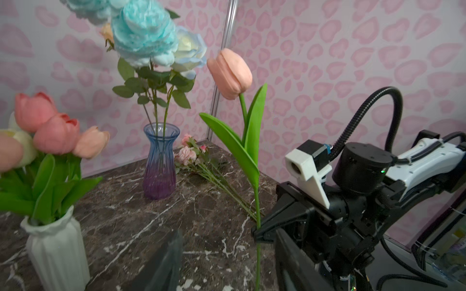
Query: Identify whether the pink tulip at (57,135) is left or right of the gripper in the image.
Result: Left, no doubt.
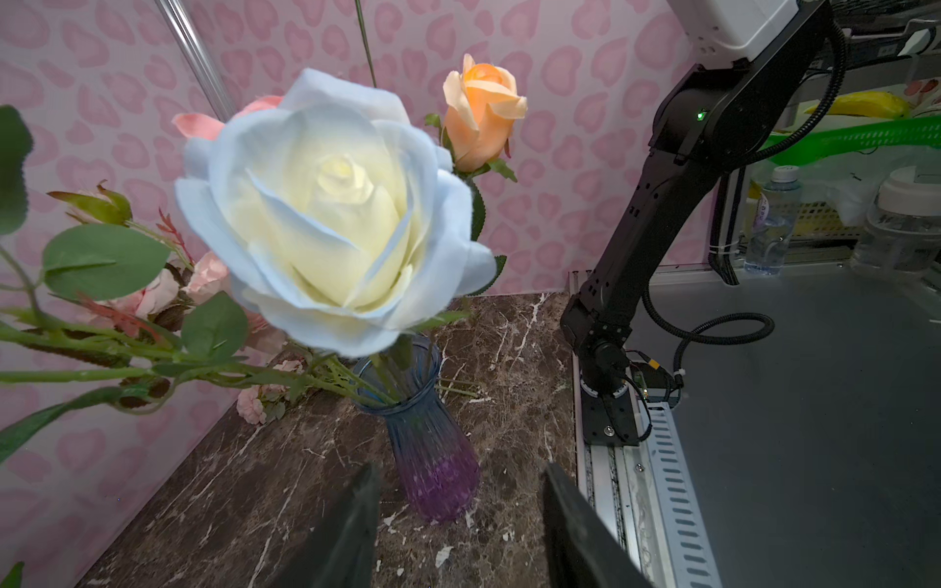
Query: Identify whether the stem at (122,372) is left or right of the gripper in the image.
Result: Left, no doubt.
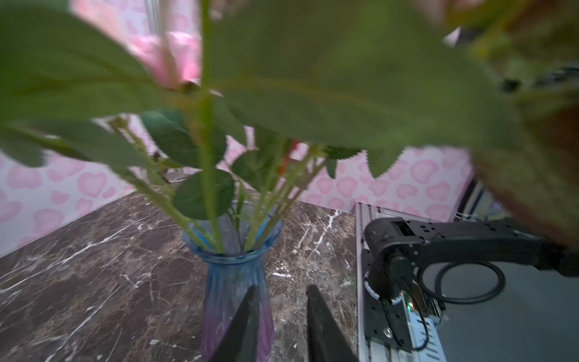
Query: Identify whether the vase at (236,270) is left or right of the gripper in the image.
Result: Left, no doubt.
